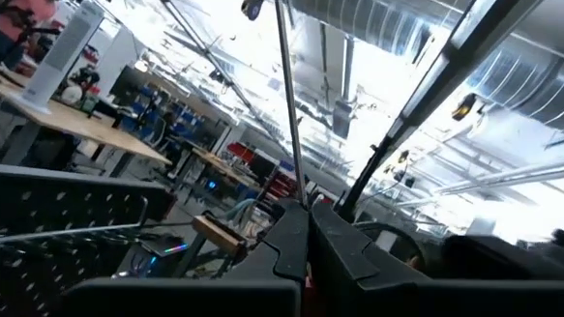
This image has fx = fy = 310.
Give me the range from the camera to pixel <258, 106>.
Approximately 211.1 inches.
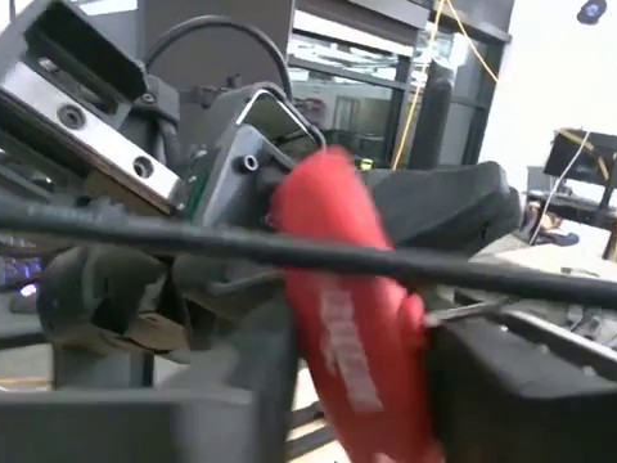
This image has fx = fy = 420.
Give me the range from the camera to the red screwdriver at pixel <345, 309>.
Approximately 3.2 inches.
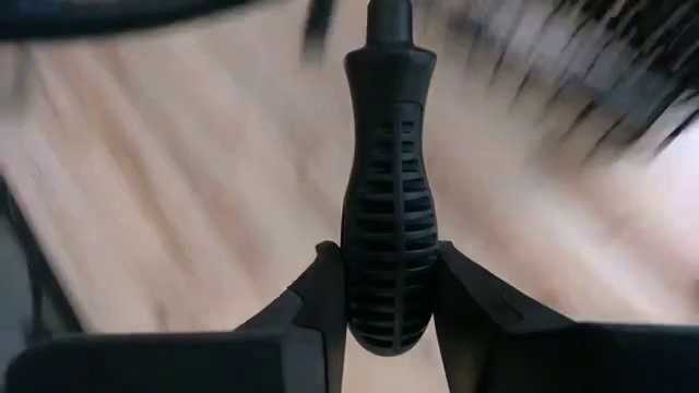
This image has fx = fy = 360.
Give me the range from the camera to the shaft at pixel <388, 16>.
Approximately 3.3 inches.
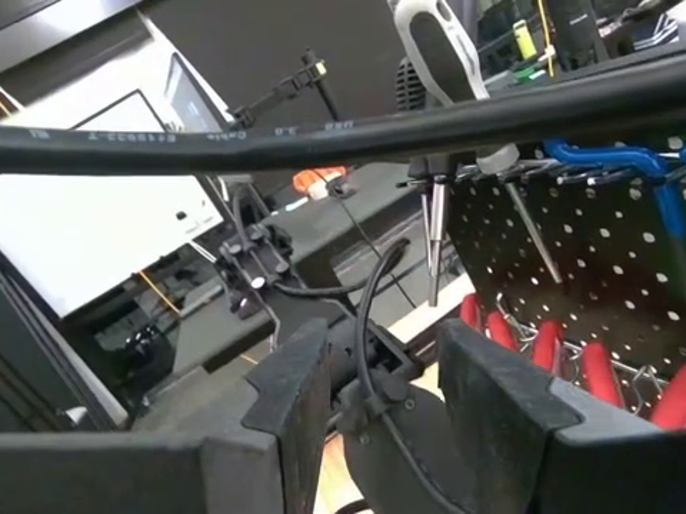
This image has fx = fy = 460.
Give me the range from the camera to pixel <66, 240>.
Approximately 122.5 inches.
